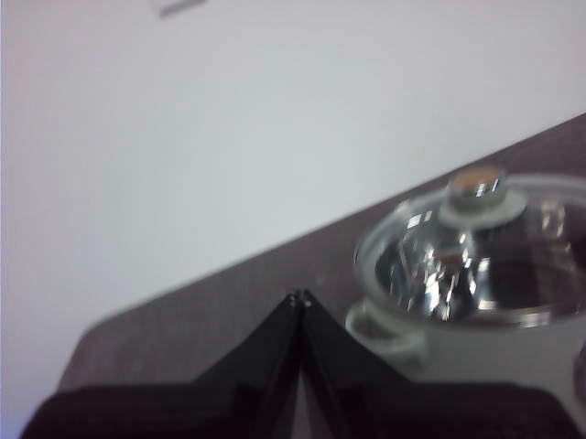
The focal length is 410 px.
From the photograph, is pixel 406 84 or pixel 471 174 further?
pixel 406 84

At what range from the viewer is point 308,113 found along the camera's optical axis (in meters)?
0.78

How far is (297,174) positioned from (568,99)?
60.7 centimetres

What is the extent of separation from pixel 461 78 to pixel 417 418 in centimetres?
88.5

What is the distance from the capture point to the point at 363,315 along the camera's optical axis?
1.196 ft

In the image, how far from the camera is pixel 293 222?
33.47 inches

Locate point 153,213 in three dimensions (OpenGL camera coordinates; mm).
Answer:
(-270, 12, -768)

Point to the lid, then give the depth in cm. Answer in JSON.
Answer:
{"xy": [476, 257], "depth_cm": 43.8}

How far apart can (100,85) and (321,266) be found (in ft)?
1.55

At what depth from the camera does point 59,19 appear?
0.64 m

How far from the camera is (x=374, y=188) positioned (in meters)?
0.87

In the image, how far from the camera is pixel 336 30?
0.74m

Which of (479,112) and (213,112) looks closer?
(213,112)

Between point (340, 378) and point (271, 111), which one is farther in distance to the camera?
point (271, 111)

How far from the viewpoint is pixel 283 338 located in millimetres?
98

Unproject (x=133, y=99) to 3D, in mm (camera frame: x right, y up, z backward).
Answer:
(-281, 204, -704)

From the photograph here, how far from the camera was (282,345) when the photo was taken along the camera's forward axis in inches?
3.73

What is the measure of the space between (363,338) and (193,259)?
547 millimetres
